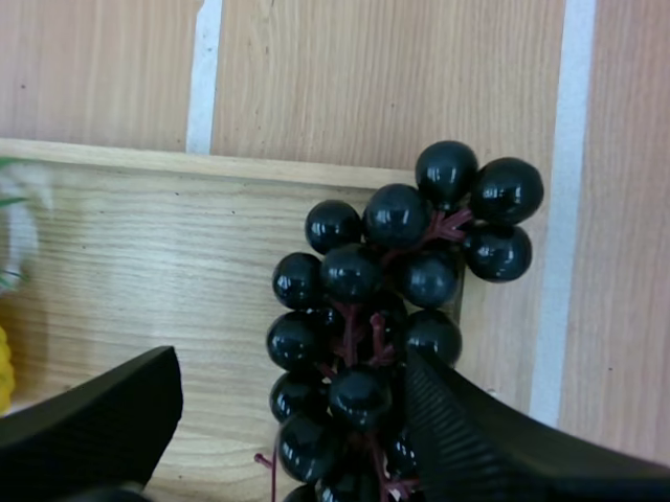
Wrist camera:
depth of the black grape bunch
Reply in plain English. That's 0.133 m.
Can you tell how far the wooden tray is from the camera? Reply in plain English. 0.186 m from the camera.
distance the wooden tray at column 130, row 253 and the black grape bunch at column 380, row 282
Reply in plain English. About 0.121 m apart.
